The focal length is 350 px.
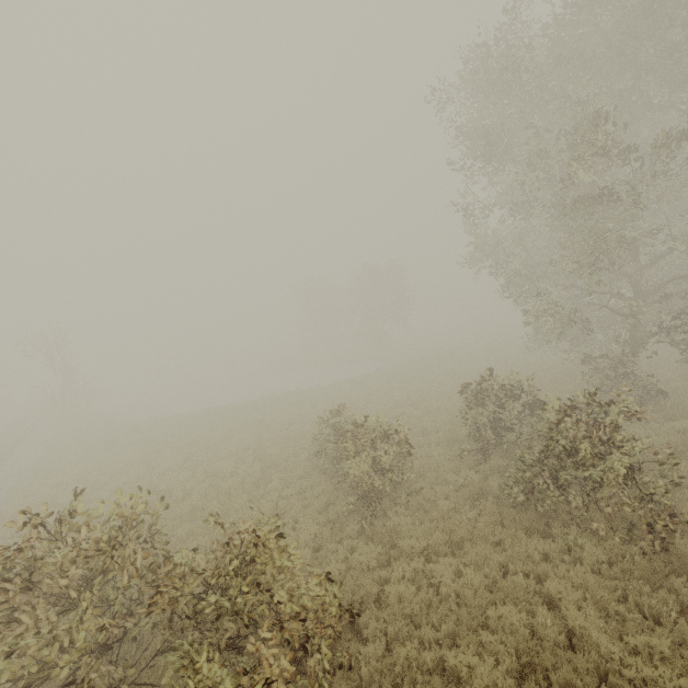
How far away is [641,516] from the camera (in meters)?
6.85

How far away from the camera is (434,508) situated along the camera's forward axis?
8.74 m

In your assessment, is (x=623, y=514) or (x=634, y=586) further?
(x=623, y=514)

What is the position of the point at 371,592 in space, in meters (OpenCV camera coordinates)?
(0.54, 4.76, 6.72)

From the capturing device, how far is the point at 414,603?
618 cm

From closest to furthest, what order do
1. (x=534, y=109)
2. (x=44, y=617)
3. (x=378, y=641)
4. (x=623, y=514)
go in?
(x=44, y=617)
(x=378, y=641)
(x=623, y=514)
(x=534, y=109)

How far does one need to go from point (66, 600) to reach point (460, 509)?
821cm

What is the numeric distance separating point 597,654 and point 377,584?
3.75m

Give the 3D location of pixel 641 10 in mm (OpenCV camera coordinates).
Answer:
(9128, -10221, 10691)

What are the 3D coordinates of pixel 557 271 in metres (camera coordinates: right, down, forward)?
(10.33, -3.52, 16.94)

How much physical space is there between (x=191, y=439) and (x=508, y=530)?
16.9 m

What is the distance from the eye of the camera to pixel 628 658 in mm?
4839

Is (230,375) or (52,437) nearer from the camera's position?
(52,437)

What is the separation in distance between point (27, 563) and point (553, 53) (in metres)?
22.2

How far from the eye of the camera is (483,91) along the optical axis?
14.2 m

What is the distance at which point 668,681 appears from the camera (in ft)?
15.2

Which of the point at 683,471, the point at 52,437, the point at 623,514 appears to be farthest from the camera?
the point at 52,437

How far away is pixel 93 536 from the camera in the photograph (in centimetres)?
500

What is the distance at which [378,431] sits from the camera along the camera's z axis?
10.4 meters

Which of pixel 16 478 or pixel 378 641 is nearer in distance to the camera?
pixel 378 641

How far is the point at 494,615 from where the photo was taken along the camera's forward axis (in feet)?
18.9
